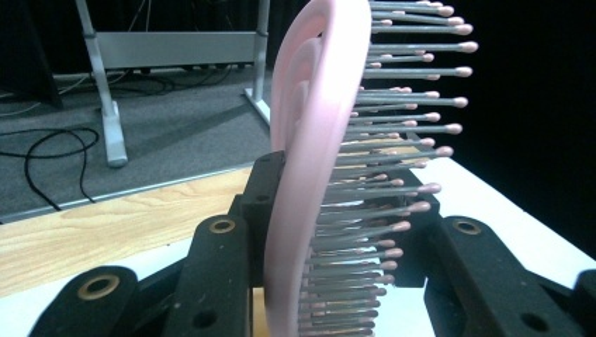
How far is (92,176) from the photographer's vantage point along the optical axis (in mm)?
1163

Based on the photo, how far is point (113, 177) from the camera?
117.6 centimetres

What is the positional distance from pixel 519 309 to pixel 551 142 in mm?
948

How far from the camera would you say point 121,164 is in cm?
121.8

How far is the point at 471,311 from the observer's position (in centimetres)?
5.5

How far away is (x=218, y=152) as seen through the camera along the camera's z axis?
138.7cm

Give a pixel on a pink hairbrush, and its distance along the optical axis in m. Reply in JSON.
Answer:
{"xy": [316, 141], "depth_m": 0.060}

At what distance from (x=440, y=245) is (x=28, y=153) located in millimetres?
1573

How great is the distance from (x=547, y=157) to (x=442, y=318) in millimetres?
949

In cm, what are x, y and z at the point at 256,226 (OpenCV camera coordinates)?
(-1.0, 1.5, 7.9)

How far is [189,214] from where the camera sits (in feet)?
1.061

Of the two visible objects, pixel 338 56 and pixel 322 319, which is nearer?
pixel 338 56

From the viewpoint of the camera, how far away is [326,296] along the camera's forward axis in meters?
0.083

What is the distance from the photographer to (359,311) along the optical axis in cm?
8.5

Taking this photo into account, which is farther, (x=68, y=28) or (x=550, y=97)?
(x=68, y=28)

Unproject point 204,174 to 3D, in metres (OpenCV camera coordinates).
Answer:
(-0.384, 0.027, 1.269)

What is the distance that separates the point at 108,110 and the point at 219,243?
1.579m

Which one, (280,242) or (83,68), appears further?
(83,68)
